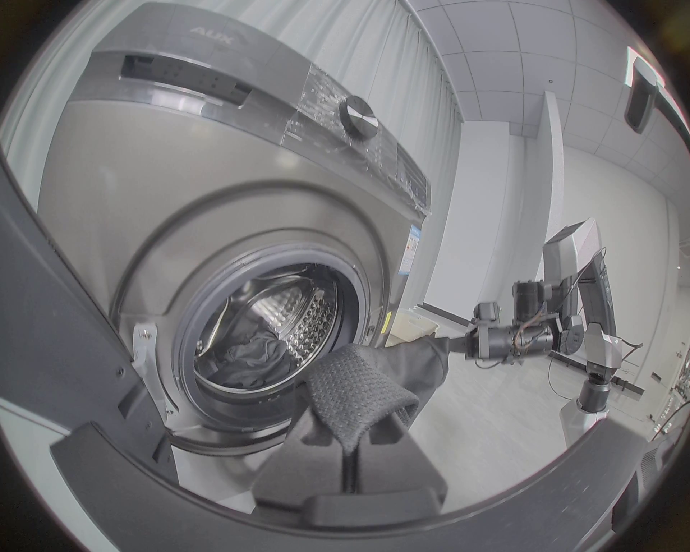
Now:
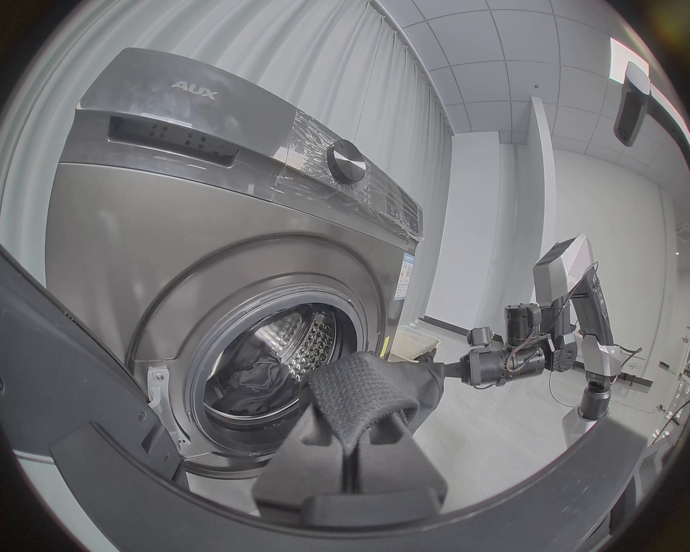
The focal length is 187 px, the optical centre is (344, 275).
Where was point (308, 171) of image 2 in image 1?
[320, 121]
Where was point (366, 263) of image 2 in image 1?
[373, 228]
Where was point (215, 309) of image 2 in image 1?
[212, 259]
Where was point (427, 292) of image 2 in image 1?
[427, 279]
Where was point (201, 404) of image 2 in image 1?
[191, 370]
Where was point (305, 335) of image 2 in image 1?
[304, 311]
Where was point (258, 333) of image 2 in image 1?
[256, 307]
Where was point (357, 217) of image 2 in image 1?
[366, 178]
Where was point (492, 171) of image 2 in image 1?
[500, 162]
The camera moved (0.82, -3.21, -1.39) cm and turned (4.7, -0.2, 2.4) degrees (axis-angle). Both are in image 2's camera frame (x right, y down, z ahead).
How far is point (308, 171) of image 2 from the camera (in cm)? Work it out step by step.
In image 1: (320, 121)
Lens distortion: too large to triangulate
Depth ≈ 18.3 cm
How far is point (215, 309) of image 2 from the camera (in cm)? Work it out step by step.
In image 1: (212, 259)
Lens distortion: too large to triangulate
Depth ≈ 16.5 cm
